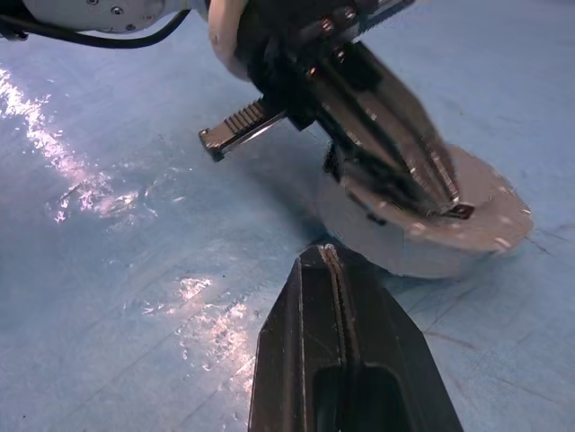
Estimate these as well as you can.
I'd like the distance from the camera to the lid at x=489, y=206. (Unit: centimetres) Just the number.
14.4

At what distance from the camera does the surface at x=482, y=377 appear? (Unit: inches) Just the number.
5.5

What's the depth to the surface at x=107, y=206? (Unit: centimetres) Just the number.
21.3

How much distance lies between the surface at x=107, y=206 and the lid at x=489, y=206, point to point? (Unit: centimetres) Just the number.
20.4

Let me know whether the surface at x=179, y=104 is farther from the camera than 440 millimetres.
No.

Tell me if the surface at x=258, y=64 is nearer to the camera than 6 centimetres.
No.

